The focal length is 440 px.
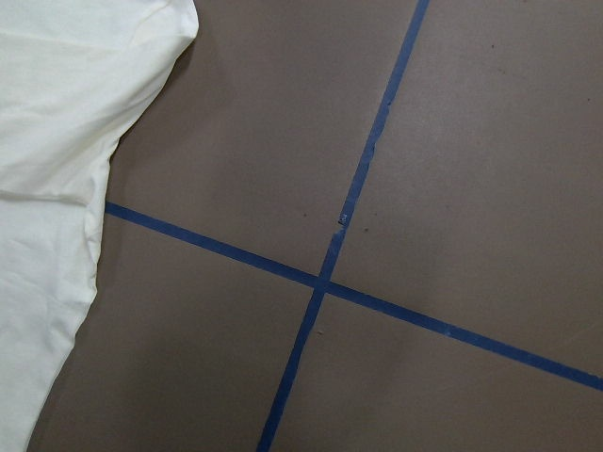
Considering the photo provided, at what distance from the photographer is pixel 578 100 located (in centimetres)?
39.7

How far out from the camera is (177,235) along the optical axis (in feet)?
1.22

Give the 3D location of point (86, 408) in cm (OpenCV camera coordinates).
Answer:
(-17.3, 14.7, 34.7)

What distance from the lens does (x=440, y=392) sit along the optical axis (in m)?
0.35

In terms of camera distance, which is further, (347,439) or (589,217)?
(589,217)

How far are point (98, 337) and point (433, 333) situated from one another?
275mm

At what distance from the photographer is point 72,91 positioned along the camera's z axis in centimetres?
39.8

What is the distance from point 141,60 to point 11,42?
138mm

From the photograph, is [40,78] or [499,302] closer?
[499,302]

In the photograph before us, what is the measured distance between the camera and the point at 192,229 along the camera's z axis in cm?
37.4

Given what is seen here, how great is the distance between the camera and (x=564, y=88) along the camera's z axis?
39.9 cm

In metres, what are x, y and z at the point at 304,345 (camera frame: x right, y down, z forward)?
(0.002, 0.099, 0.356)

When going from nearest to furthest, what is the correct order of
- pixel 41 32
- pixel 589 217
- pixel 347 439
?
pixel 347 439
pixel 589 217
pixel 41 32

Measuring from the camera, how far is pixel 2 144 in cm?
38.4

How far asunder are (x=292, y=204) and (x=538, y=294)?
0.22 metres

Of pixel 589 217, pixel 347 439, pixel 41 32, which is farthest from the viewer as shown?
pixel 41 32

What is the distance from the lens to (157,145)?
0.39 meters

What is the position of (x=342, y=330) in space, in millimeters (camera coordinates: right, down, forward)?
(33, 88, 358)

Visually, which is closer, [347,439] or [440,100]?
[347,439]

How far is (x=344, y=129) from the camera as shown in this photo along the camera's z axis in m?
0.39

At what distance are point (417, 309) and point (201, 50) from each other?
30.5 cm

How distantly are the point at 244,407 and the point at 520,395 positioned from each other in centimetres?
22.2

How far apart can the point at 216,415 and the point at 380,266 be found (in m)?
0.18
